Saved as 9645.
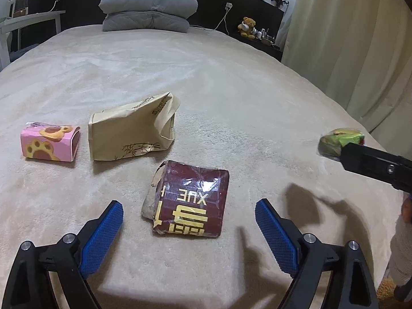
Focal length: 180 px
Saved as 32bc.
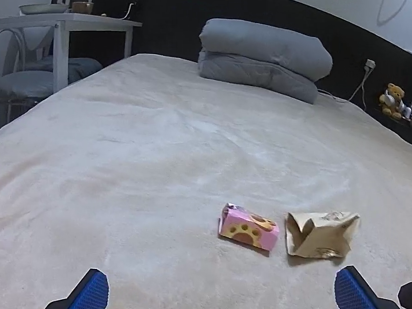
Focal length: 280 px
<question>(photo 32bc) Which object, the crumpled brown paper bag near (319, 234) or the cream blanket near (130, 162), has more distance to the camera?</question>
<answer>The cream blanket is further.</answer>
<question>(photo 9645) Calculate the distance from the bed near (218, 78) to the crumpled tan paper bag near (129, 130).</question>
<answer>Just about 260 millimetres.</answer>
